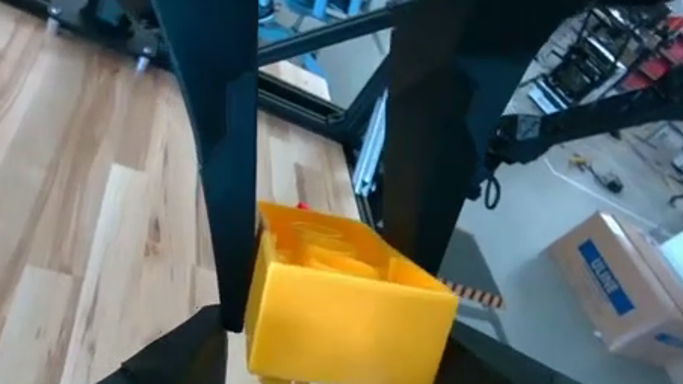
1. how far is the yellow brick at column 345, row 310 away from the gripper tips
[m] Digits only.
0.031
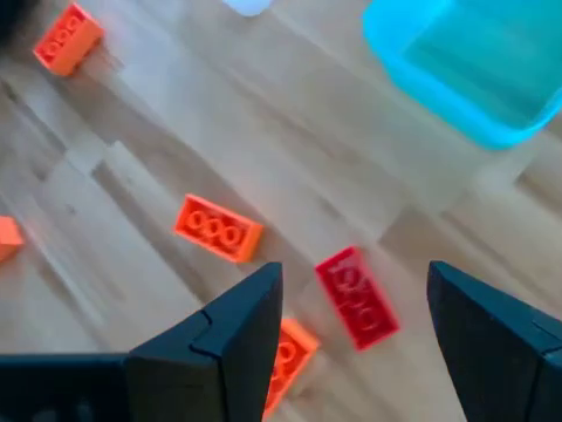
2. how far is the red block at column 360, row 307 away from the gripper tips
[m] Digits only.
0.156
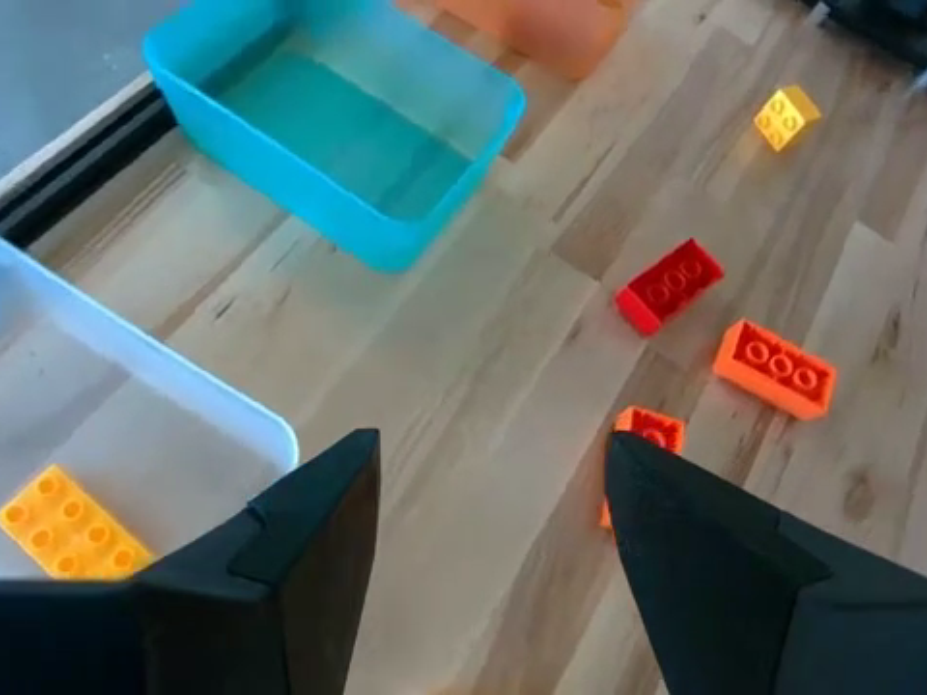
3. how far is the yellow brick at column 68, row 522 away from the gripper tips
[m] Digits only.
0.250
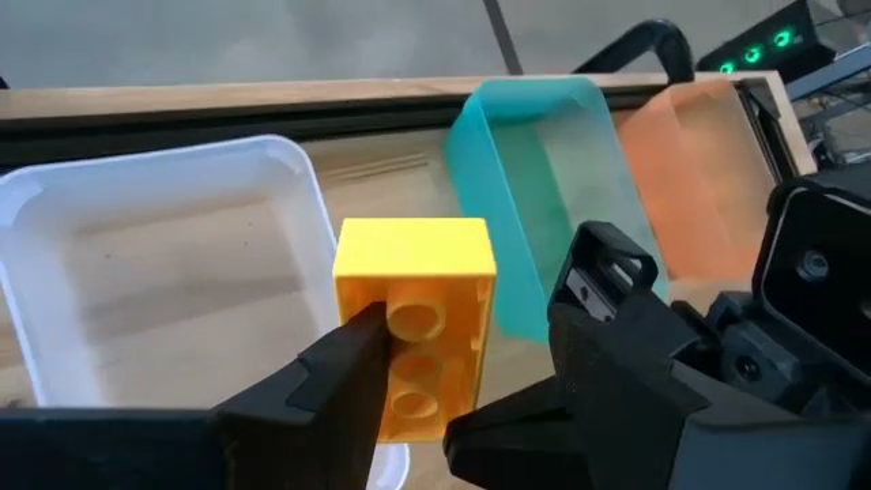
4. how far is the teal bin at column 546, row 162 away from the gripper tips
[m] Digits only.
0.315
